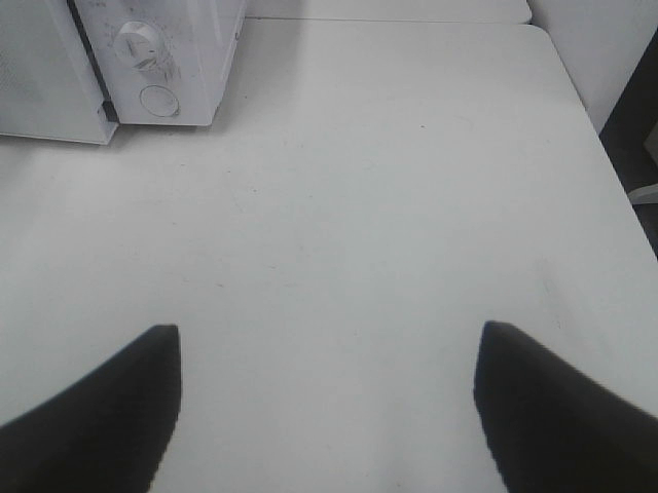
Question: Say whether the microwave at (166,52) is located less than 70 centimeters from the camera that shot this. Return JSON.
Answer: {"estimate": true}

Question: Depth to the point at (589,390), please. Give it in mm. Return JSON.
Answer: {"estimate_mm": 87}

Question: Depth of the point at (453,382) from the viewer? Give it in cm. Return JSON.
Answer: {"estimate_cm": 36.3}

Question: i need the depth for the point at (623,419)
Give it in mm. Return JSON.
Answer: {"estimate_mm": 78}

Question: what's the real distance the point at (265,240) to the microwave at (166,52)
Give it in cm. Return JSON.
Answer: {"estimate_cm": 18.9}

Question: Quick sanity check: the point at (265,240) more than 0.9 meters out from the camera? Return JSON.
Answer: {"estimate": false}

